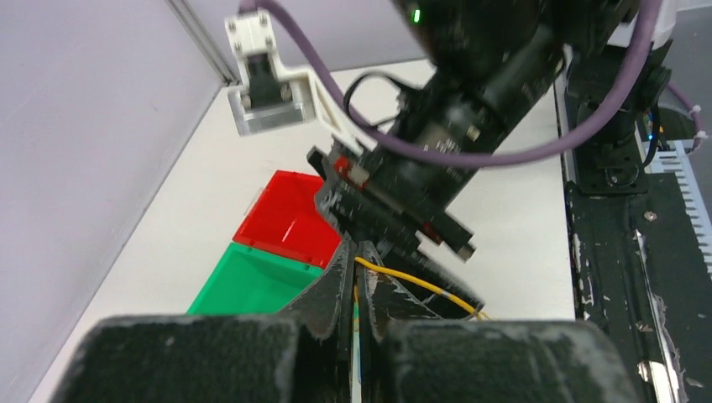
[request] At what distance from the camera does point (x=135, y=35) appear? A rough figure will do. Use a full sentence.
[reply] The image puts point (x=135, y=35) at a depth of 70 cm.
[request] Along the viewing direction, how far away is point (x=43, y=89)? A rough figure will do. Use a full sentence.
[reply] The estimated depth of point (x=43, y=89) from the camera is 56 cm.
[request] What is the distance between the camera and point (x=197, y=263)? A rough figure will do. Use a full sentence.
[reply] The z-distance from the camera to point (x=197, y=263) is 57 cm.
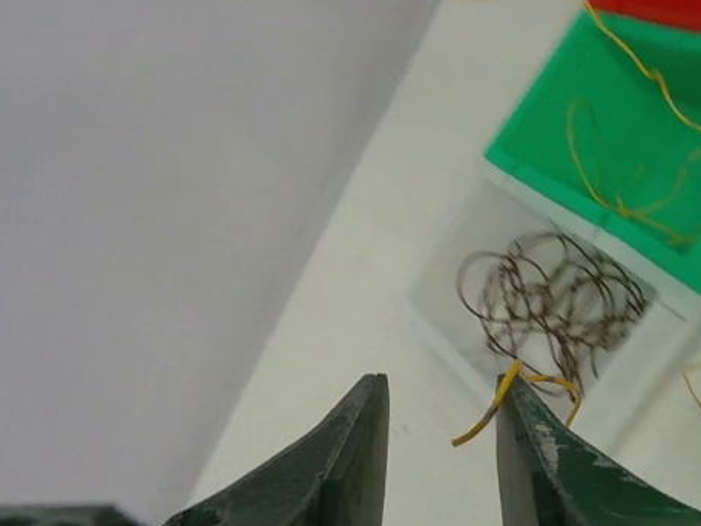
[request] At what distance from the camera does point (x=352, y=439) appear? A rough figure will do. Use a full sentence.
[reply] The image puts point (x=352, y=439) at a depth of 10 cm.
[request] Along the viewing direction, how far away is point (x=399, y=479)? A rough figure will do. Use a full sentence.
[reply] The estimated depth of point (x=399, y=479) from the camera is 51 cm.
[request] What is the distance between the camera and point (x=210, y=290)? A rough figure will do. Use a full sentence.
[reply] The z-distance from the camera to point (x=210, y=290) is 73 cm.
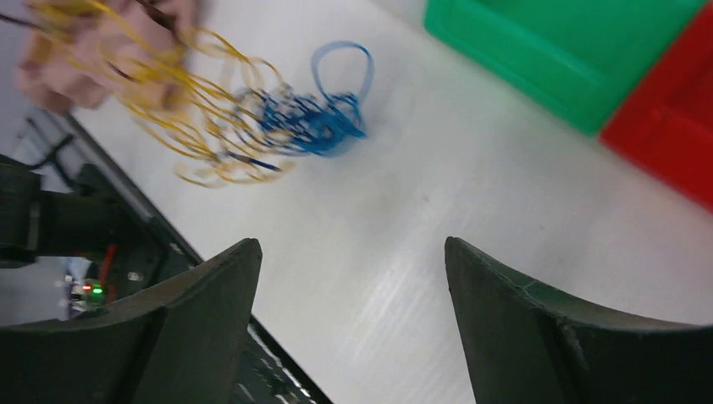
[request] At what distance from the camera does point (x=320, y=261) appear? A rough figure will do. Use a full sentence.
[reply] The image puts point (x=320, y=261) at a depth of 28 cm.
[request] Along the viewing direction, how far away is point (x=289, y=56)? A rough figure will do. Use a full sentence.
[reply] The estimated depth of point (x=289, y=56) from the camera is 33 cm.
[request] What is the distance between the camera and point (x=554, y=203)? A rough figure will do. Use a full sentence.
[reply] The z-distance from the camera to point (x=554, y=203) is 21 cm.
